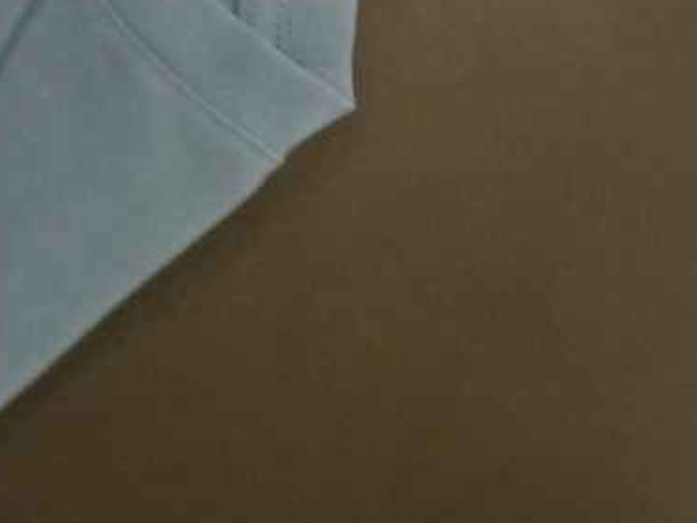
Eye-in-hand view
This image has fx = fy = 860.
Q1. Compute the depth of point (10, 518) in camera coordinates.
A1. roughly 6.5 in

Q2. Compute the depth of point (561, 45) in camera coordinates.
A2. roughly 7.9 in

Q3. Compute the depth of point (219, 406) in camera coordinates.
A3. roughly 7.0 in

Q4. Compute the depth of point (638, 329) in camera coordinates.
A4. roughly 8.3 in

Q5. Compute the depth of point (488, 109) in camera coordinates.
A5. roughly 7.7 in

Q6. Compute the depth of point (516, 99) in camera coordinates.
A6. roughly 7.8 in

